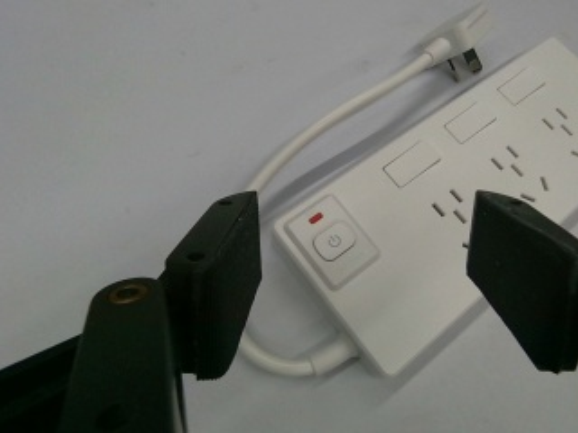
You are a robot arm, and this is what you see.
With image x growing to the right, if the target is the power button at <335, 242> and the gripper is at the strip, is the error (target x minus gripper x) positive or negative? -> negative
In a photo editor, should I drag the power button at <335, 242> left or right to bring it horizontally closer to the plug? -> right
